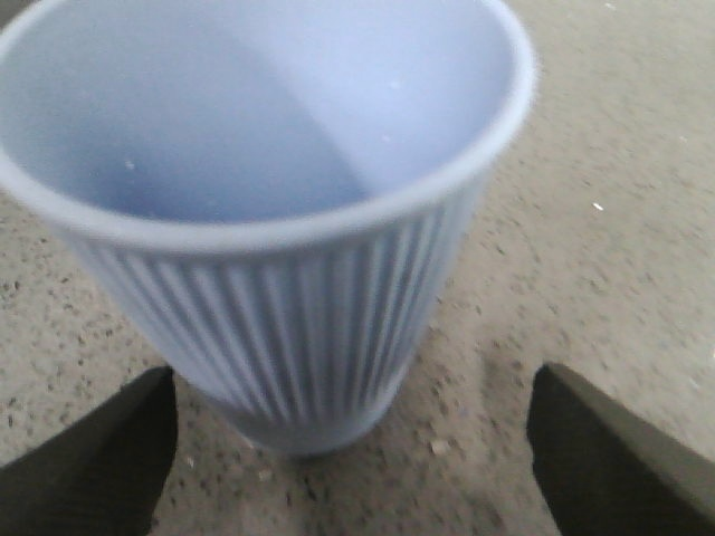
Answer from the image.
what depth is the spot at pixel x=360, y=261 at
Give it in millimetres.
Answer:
Approx. 67 millimetres
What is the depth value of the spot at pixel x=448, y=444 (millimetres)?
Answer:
Approx. 154 millimetres
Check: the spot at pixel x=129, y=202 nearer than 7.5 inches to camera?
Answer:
Yes
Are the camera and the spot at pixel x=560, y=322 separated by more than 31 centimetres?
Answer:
No
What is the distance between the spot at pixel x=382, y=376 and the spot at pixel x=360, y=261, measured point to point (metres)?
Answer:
Approx. 0.055 metres
